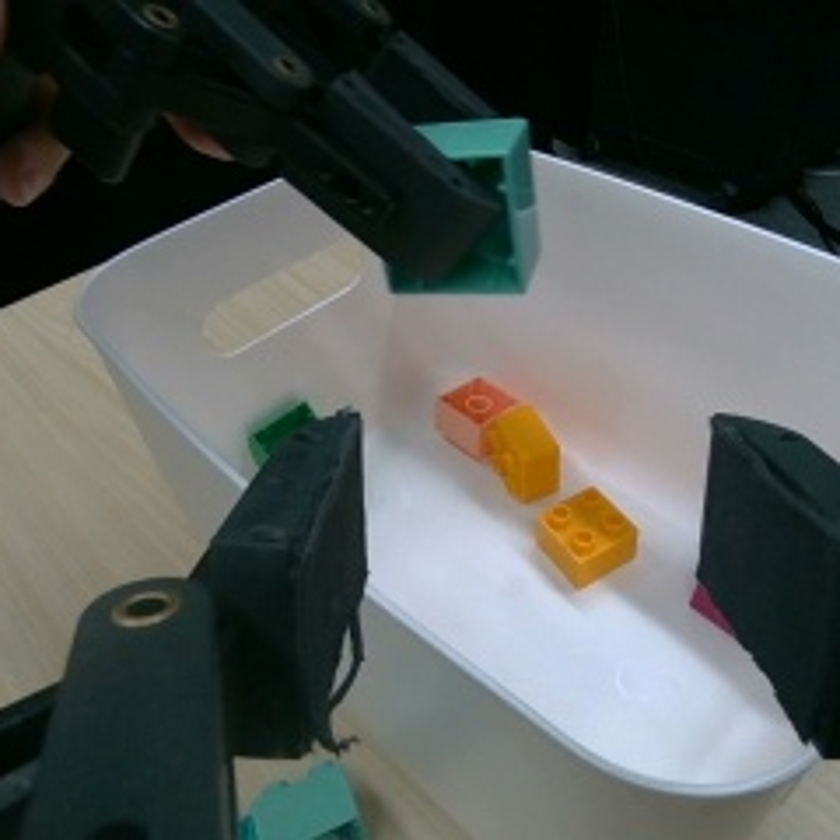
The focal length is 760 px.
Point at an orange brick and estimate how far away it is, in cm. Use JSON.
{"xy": [582, 533], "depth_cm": 32.0}
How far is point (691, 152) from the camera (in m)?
1.75
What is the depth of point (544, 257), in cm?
33.1
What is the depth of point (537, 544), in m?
0.34
